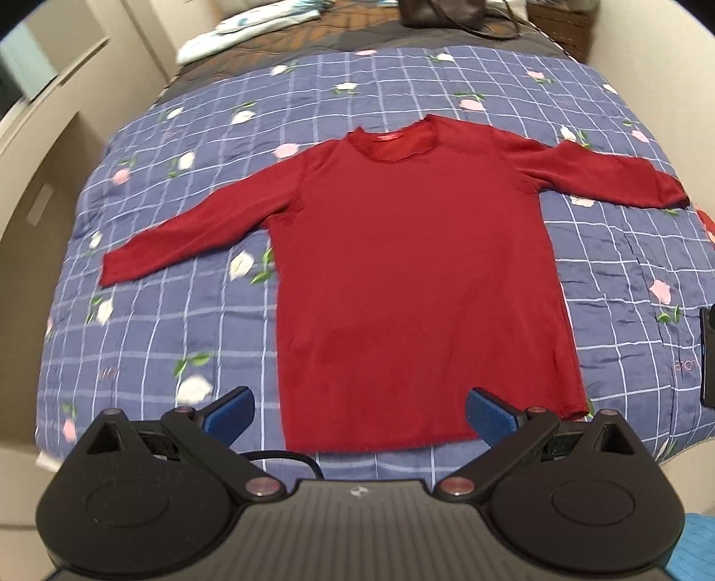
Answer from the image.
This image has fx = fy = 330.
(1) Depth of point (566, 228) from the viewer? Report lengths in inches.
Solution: 16.8 inches
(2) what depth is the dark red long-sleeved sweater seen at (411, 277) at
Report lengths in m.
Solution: 0.422 meters
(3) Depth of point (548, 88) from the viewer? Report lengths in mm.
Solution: 561 millimeters
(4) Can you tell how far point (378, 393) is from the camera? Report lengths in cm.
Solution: 37.1 centimeters
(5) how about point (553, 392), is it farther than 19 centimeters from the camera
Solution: yes
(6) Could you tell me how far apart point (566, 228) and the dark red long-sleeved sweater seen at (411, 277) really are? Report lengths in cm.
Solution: 26.4 centimeters
